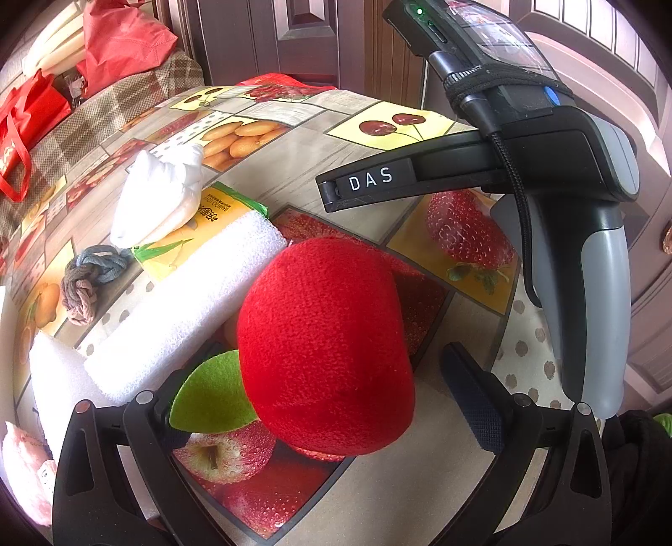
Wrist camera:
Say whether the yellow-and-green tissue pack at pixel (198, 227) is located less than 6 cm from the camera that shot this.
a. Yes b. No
b.
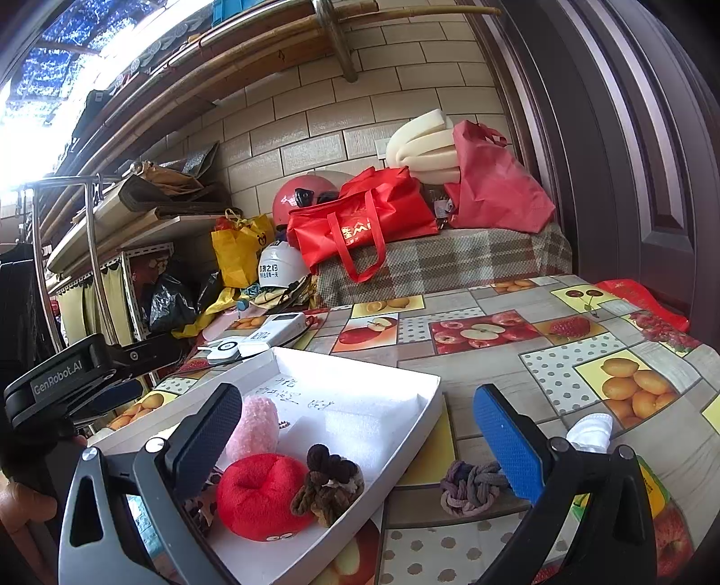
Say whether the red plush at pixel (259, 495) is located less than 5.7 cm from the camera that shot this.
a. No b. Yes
a.
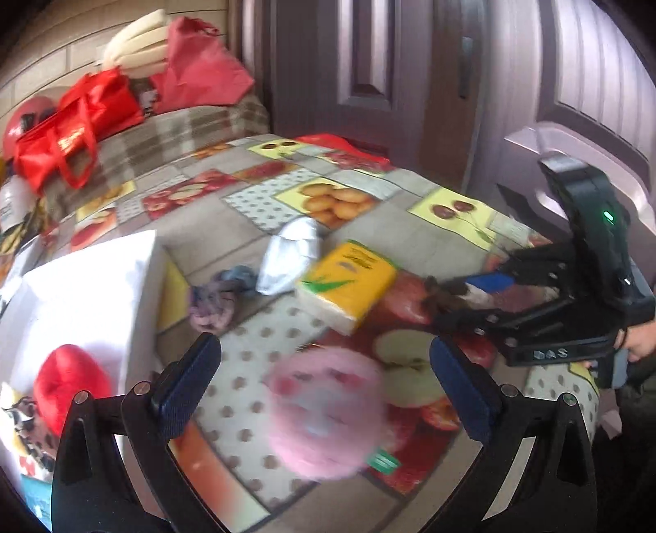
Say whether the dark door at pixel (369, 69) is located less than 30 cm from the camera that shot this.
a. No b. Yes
a.
